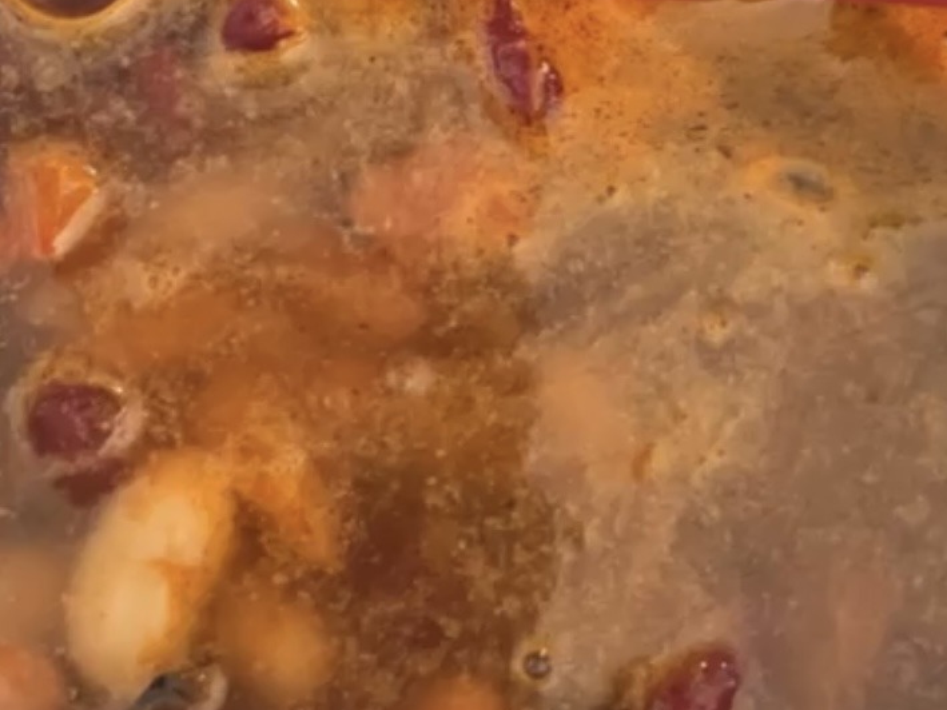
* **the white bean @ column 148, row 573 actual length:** 20 mm
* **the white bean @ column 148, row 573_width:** 11 mm
